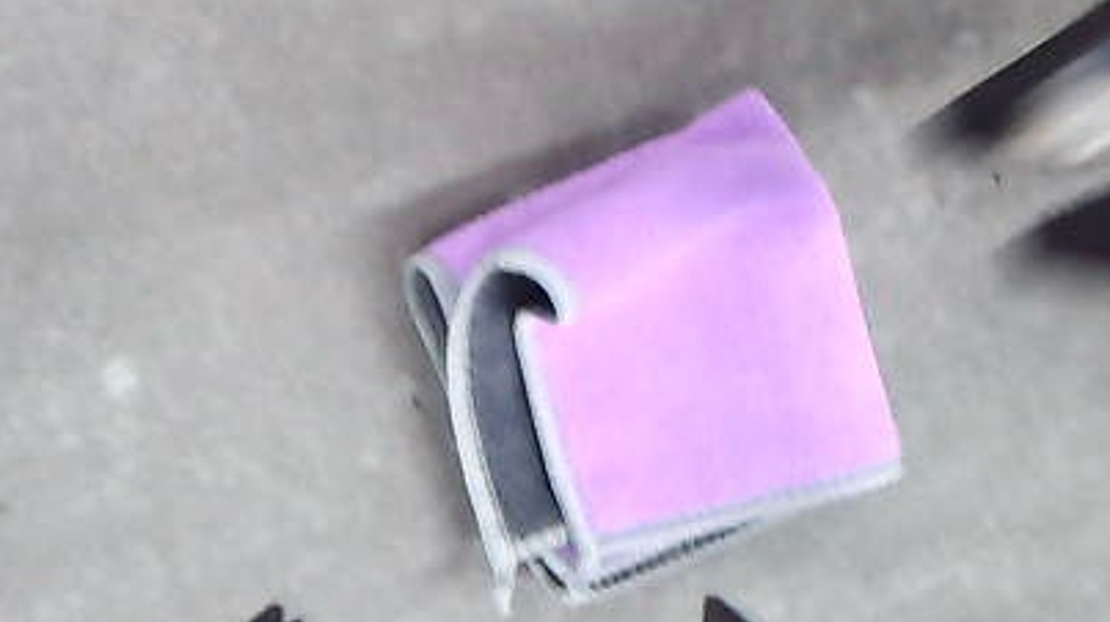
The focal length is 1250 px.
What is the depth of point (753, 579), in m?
0.379
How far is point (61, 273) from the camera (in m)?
0.329
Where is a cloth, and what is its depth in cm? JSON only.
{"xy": [645, 334], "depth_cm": 36.1}
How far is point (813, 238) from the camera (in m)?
0.361
